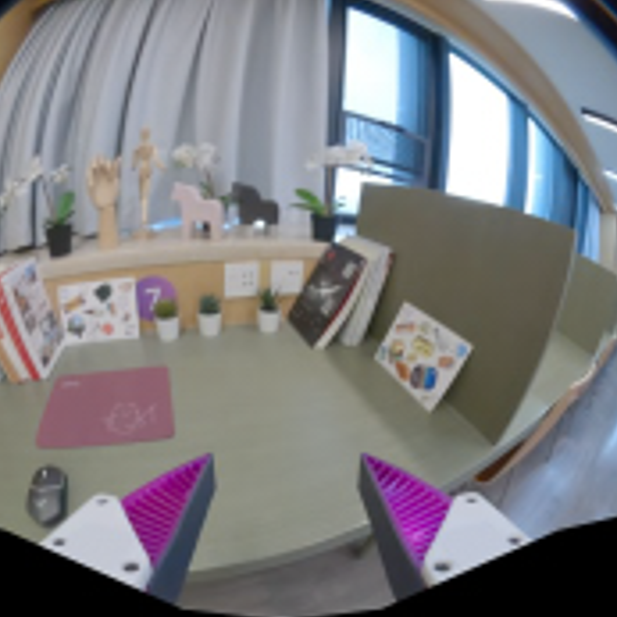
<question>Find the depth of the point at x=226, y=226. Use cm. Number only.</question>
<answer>94.7</answer>
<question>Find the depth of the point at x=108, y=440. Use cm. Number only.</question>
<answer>38.7</answer>
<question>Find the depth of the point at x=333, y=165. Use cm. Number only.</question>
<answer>77.8</answer>
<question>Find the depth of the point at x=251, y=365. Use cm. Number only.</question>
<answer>64.6</answer>
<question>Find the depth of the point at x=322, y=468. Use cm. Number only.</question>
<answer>41.2</answer>
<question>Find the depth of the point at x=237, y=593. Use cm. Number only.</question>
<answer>68.5</answer>
